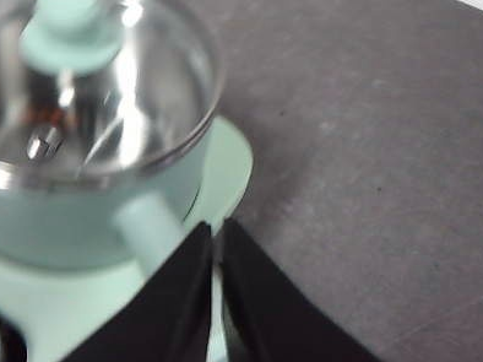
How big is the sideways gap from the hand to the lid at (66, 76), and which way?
left by 7.7 cm
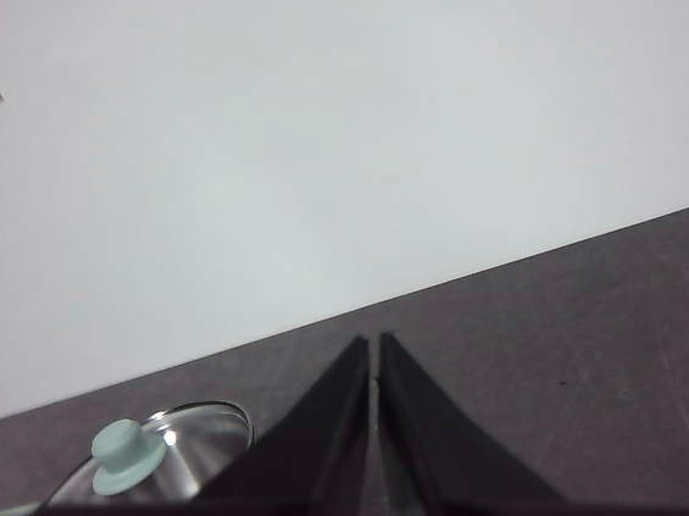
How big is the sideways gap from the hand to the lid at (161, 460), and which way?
left by 13.5 cm
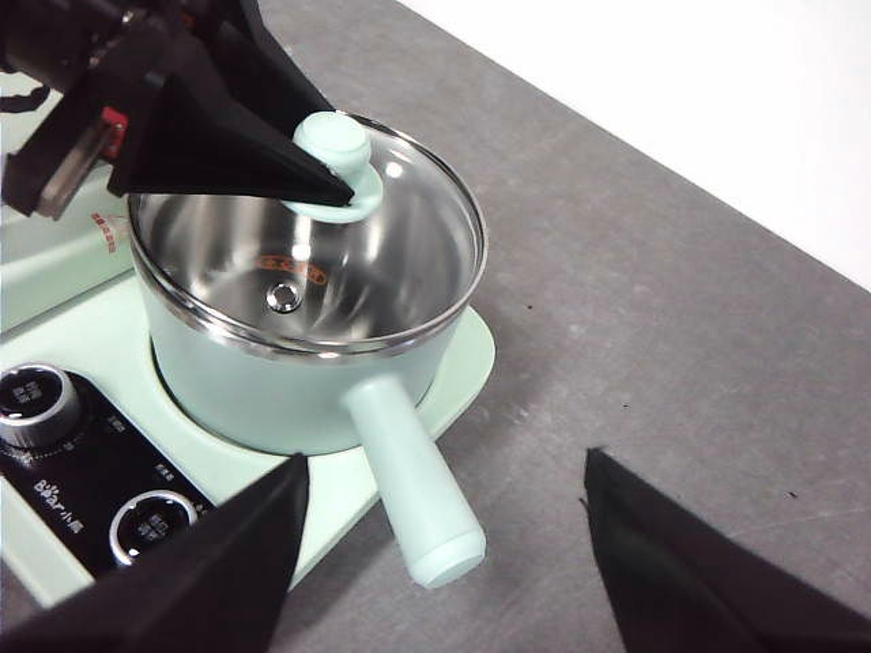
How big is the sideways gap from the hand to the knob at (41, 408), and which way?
left by 17.5 cm
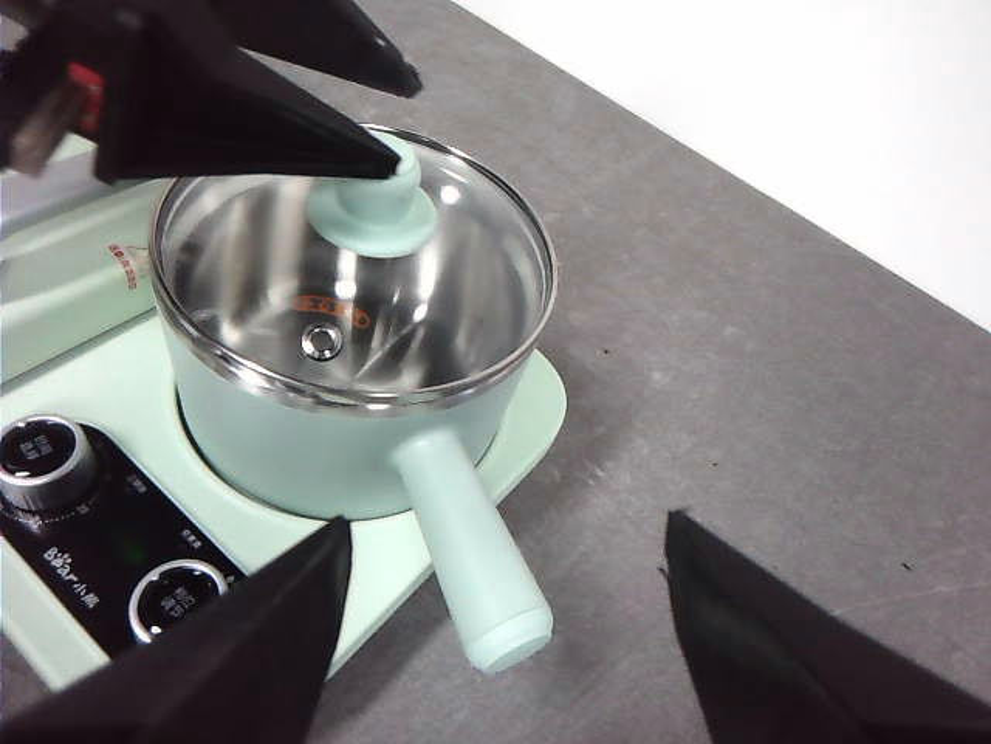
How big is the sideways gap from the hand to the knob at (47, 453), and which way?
left by 17.7 cm
